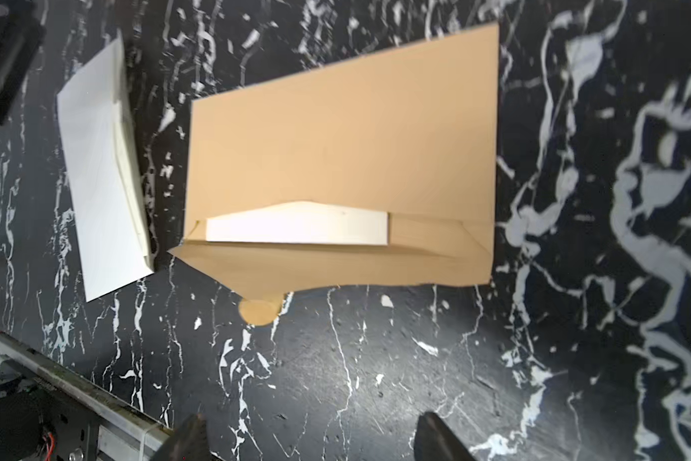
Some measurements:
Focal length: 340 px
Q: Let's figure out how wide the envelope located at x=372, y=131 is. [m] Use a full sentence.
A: The physical width of the envelope located at x=372, y=131 comes out to 0.132 m.
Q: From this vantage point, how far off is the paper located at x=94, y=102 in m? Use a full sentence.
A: The paper located at x=94, y=102 appears at a camera distance of 0.334 m.
